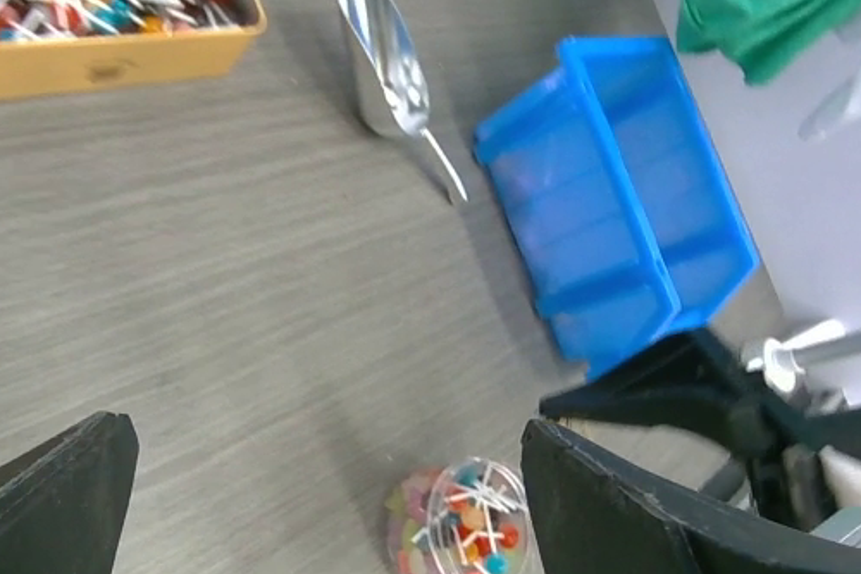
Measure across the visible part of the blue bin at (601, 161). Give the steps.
True size ≈ 17.6 cm
Edge pixels: (516, 235), (713, 153)
Size in the image = √((713 − 516)² + (235 − 153)²) = 213 px
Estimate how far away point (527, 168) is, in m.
0.525
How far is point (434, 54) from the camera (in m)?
0.558
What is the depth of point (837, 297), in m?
0.813
